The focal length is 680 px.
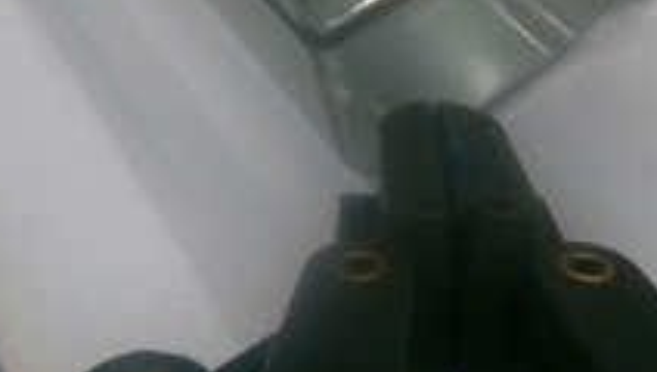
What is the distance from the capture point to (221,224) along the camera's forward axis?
12.0cm

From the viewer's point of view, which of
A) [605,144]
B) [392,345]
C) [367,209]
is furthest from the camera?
[605,144]

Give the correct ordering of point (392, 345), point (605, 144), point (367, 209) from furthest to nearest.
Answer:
1. point (605, 144)
2. point (367, 209)
3. point (392, 345)

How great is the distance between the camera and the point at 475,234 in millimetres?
75

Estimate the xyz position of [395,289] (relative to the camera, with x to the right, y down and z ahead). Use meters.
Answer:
(0.007, 0.011, 0.070)

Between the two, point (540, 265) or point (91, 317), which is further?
point (91, 317)

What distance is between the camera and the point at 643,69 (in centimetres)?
12.1

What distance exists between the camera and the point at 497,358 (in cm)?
7.8

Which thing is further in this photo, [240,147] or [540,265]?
[240,147]

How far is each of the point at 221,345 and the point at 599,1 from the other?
9.6cm

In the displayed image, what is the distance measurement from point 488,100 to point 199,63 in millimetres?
57

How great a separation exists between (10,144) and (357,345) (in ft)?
0.324

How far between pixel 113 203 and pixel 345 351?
0.076 m

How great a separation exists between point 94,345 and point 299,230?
0.123 ft

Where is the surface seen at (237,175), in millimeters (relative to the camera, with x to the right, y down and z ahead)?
(-16, -2, 124)

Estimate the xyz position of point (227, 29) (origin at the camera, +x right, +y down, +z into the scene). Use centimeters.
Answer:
(-2.0, -3.2, 13.9)

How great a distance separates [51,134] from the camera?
13.4 cm

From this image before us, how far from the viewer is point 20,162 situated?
0.433 feet

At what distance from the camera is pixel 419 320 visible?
79 mm

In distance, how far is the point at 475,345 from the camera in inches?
3.06

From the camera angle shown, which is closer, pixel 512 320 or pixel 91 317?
pixel 512 320

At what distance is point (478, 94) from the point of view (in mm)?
122
